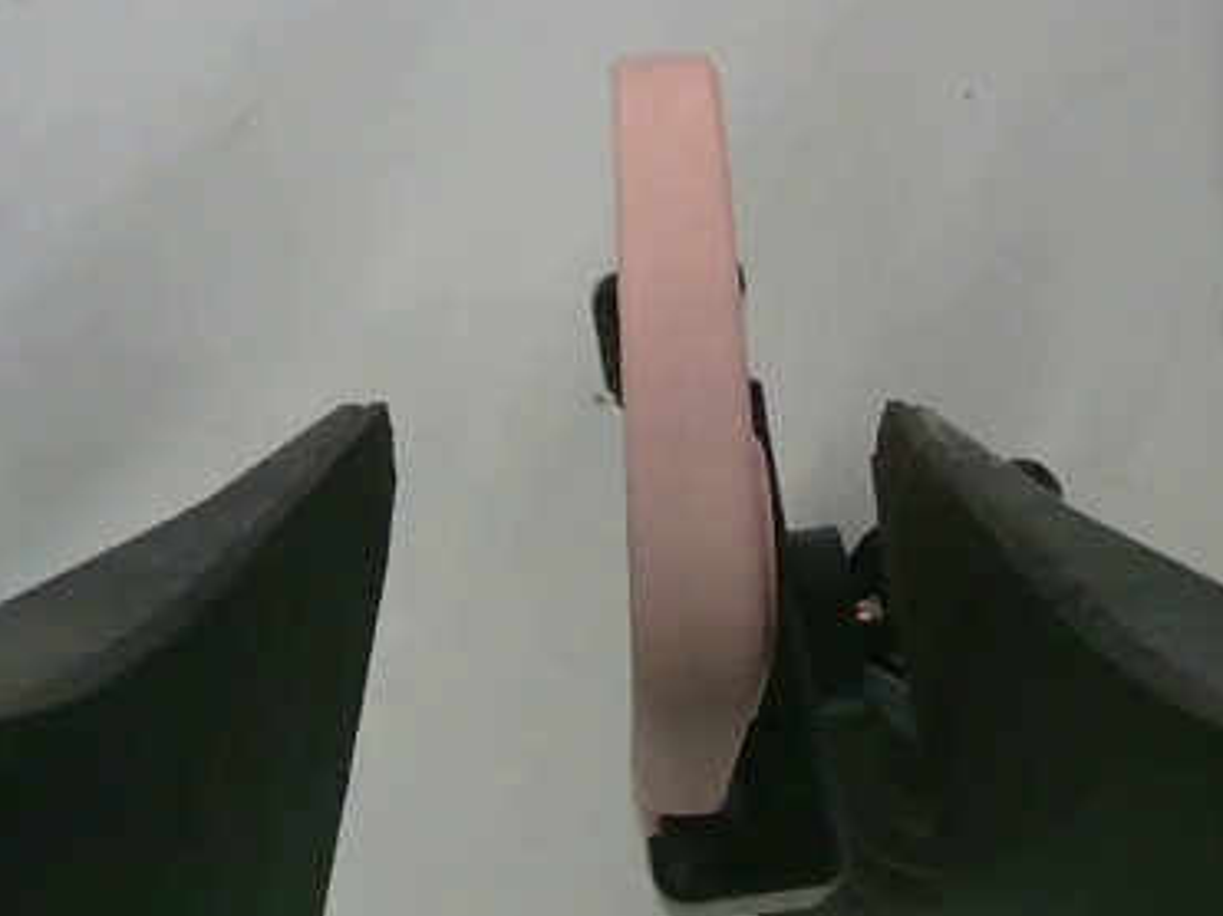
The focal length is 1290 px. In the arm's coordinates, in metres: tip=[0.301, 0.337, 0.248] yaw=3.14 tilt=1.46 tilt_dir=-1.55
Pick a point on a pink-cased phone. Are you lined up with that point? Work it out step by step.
Pink-cased phone: pixel (703, 588)
Going straight down, the gripper lands at: (812, 820)
Offset right in the image ≈ 0.011 m, ignoring height (the point only appears left of the landing spot because of the viewpoint)
Offset up in the image ≈ -0.027 m, ignoring height (the point only appears above the landing spot because of the viewpoint)
Image right, in the arm's axes = (cos(yaw), sin(yaw)) = (cos(3.14), sin(3.14)) = (-1.000, 0.002)
Image up, in the arm's axes = (-sin(yaw), cos(yaw)) = (-0.002, -1.000)
Move = offset right × image right + offset up × image up = 0.011 × (-1.000, 0.002) + (-0.027) × (-0.002, -1.000) = (-0.011, 0.027) m
New position = tip + move = (0.301, 0.337) + (-0.011, 0.027) = (0.290, 0.364) m
Length of the move = √((-0.011)² + 0.027²) = 0.029 m
Lined up (within 0.02 m)? 0.029 ≥ 0.02, so no
